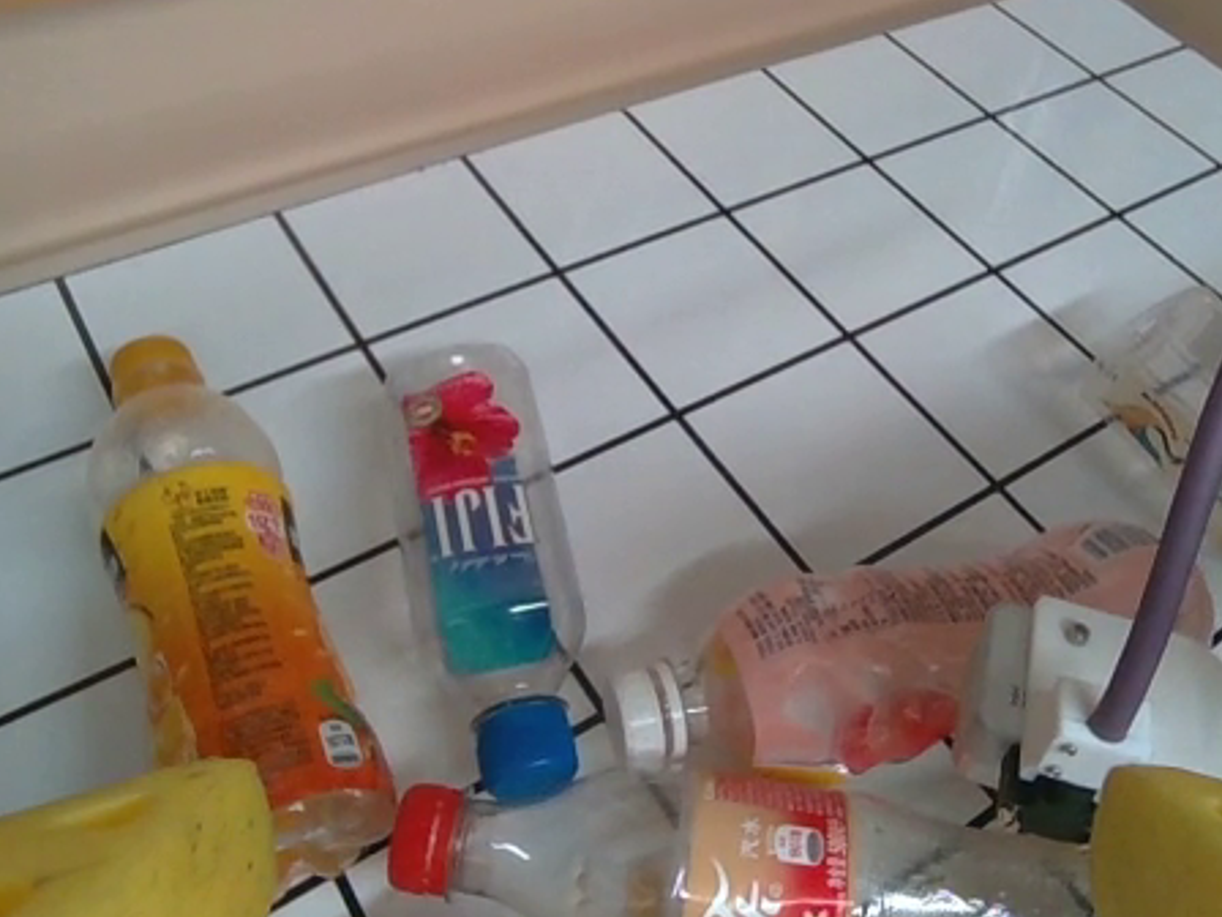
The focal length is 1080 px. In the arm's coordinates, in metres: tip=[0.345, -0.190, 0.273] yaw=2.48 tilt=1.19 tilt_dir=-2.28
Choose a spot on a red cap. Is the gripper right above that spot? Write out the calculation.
Red cap: at (432, 811)
Where the gripper would land: below the picture
Offset right in the picture ≈ -0.042 m
Offset up in the picture ≈ 0.089 m
Picture right, in the arm's axes = (cos(yaw), sin(yaw)) = (cos(2.48), sin(2.48)) = (-0.789, 0.614)
Picture up, in the arm's axes = (-sin(yaw), cos(yaw)) = (-0.614, -0.789)
Move = offset right × picture right + offset up × picture up = -0.042 × (-0.789, 0.614) + 0.089 × (-0.614, -0.789) = (-0.022, -0.096) m
Goal = tip + move = (0.345, -0.190) + (-0.022, -0.096) = (0.323, -0.286) m
Length of the move = √((-0.022)² + (-0.096)²) = 0.098 m
Lined up (within 0.02 m)? 0.098 ≥ 0.02, so no
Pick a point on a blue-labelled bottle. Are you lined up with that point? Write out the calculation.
Blue-labelled bottle: at (481, 514)
Where the gripper would land: below the picture
Offset right in the picture ≈ -0.038 m
Offset up in the picture ≈ 0.179 m
Picture right, in the arm's axes = (cos(yaw), sin(yaw)) = (cos(2.48), sin(2.48)) = (-0.789, 0.614)
Picture up, in the arm's axes = (-sin(yaw), cos(yaw)) = (-0.614, -0.789)
Move = offset right × picture right + offset up × picture up = -0.038 × (-0.789, 0.614) + 0.179 × (-0.614, -0.789) = (-0.080, -0.165) m
Goal = tip + move = (0.345, -0.190) + (-0.080, -0.165) = (0.265, -0.355) m
Length of the move = √((-0.080)² + (-0.165)²) = 0.183 m
Lined up (within 0.02 m)? 0.183 ≥ 0.02, so no
